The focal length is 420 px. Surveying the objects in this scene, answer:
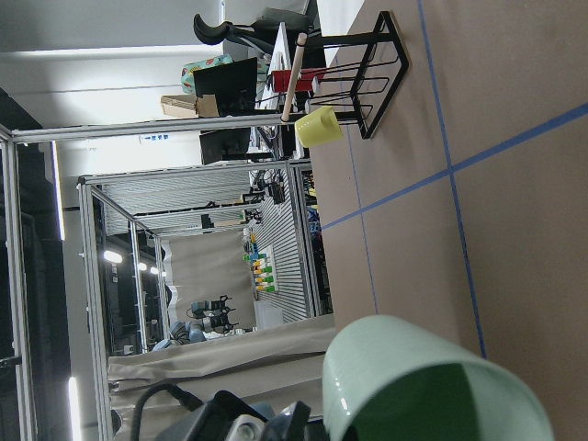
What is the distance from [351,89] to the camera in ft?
3.11

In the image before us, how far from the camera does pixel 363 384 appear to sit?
7.56 inches

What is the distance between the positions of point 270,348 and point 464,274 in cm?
128.0

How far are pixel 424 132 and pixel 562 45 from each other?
0.28 m

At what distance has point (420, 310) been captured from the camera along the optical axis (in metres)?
0.78

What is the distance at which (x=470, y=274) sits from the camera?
613 mm

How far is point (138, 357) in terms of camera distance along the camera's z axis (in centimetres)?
177.9

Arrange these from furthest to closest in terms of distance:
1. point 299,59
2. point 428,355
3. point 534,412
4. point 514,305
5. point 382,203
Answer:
point 382,203 > point 299,59 > point 514,305 > point 534,412 > point 428,355

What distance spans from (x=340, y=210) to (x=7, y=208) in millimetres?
952

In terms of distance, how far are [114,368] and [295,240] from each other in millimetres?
954

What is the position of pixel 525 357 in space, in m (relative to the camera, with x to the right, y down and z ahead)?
(0.285, 0.171, 0.522)

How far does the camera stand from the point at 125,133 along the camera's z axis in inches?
52.96

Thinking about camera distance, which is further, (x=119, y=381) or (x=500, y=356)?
(x=119, y=381)

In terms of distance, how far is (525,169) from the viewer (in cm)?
48.3

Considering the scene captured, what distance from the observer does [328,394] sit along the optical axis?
0.721ft

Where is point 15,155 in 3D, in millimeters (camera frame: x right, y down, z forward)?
(-834, -189, 1262)

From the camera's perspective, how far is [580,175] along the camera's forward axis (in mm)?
413

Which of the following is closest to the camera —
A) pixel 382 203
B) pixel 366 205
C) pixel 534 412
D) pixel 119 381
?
pixel 534 412

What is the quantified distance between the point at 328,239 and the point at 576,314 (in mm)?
924

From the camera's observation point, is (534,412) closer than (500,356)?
Yes

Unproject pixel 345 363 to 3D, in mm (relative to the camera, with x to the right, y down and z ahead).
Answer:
(27, 75, 221)

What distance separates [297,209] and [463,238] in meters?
1.46

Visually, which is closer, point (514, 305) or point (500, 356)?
point (514, 305)
